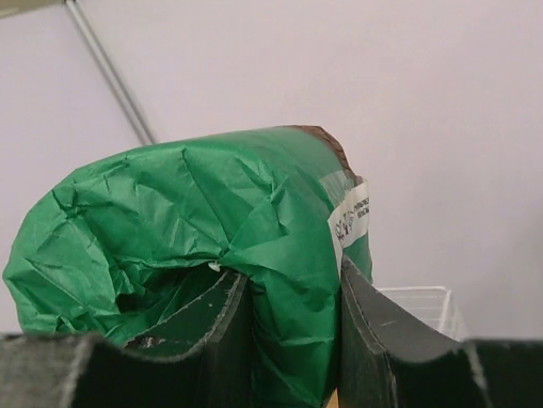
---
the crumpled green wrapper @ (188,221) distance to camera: 11.9 centimeters
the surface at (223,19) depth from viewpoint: 68.8 centimeters
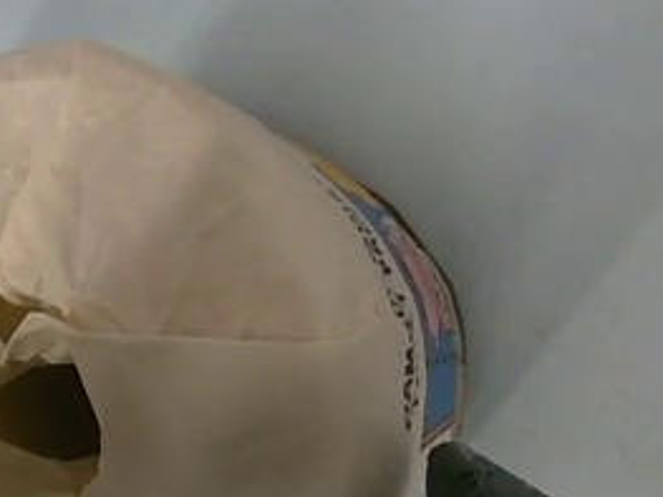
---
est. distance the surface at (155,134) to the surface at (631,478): 14.6 centimeters
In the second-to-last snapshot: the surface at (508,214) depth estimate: 54.7 centimeters
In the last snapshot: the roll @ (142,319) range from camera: 12.7 centimeters
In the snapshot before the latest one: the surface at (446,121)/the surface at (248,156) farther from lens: the surface at (446,121)
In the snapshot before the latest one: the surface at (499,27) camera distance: 45.9 centimeters
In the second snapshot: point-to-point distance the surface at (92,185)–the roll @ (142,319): 2.2 centimeters
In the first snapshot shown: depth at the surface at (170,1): 73.6 centimeters
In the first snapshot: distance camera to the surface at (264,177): 11.0 centimeters
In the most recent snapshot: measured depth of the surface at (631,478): 22.8 centimeters
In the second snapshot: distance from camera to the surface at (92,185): 13.7 centimeters
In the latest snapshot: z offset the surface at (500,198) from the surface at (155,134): 10.3 centimeters
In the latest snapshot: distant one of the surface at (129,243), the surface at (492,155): the surface at (492,155)
